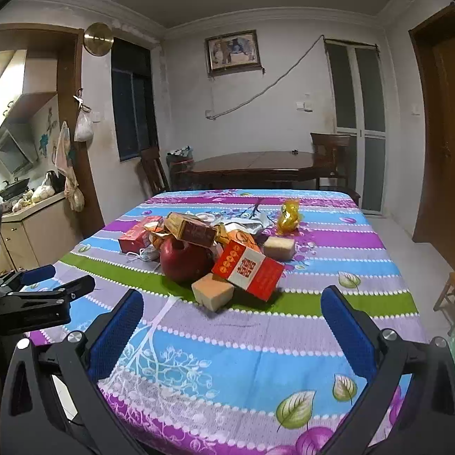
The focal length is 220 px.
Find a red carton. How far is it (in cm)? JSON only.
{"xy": [245, 267], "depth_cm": 29.6}
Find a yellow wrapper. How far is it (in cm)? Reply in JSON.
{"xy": [288, 222], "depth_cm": 45.6}
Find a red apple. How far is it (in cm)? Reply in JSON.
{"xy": [185, 263], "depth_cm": 32.8}
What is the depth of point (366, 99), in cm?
164.0
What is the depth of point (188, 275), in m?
0.33
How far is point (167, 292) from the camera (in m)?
0.32
